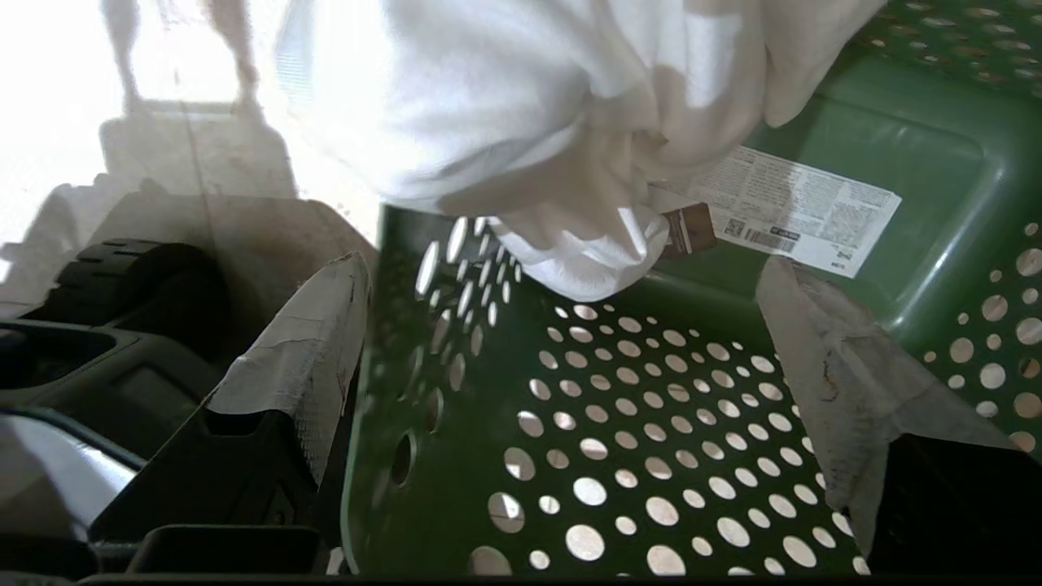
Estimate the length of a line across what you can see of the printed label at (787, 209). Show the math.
Physical size ~ 14.2 cm
Opposite edges: (694, 181), (878, 237)
Size in the image = sqrt((878 - 694)**2 + (237 - 181)**2) = 192 px
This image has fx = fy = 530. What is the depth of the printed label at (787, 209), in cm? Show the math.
Depth = focal length * physical size / size in the image = 530 * 14.2 / 192 = 39.2 cm
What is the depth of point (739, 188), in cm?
38.2
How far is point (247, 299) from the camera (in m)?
0.49
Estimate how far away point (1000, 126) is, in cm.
33.6
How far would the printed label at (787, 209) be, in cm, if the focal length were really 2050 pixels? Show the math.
Depth = focal length * physical size / size in the image = 2050 * 14.2 / 192 = 151.6 cm
